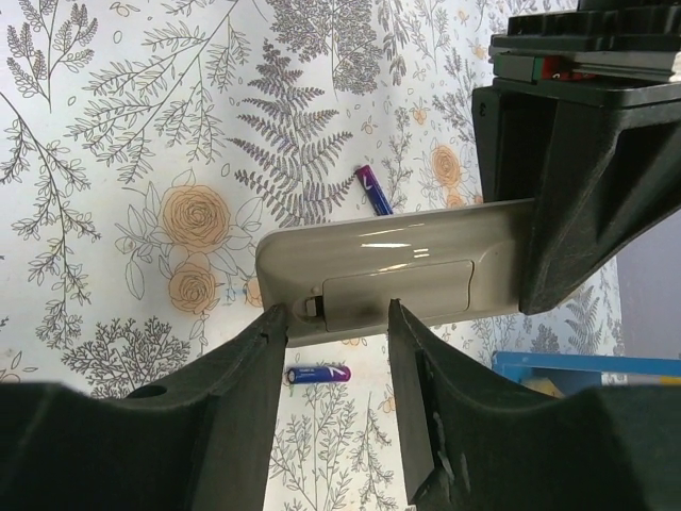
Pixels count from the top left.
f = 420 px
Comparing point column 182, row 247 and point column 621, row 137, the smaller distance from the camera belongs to point column 621, row 137.
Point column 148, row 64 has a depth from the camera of 23 centimetres.
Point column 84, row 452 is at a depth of 4 centimetres.
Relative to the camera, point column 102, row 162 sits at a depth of 21 centimetres.
